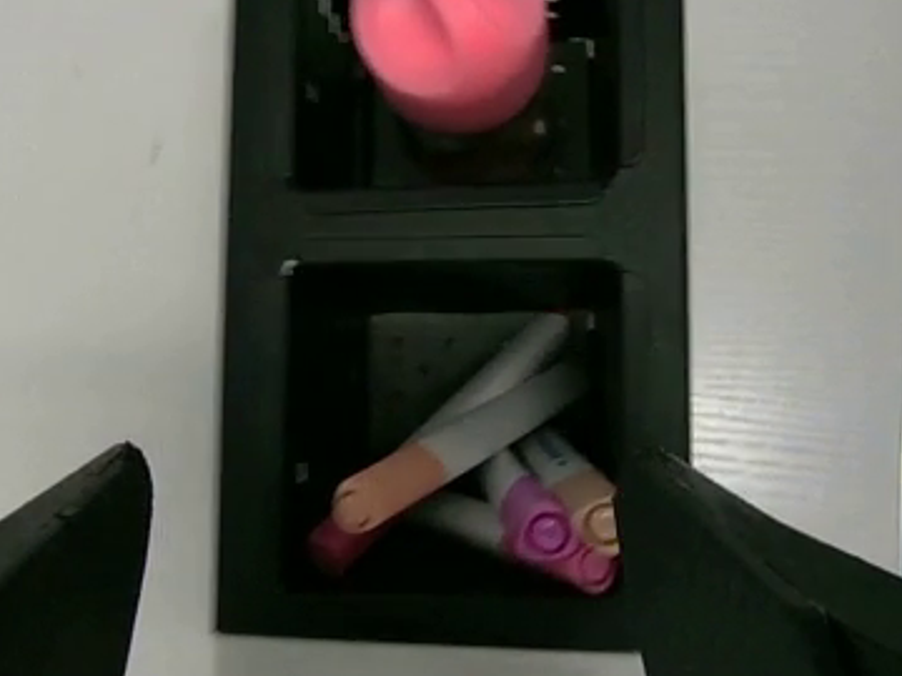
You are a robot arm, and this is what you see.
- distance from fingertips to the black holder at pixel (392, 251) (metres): 0.085
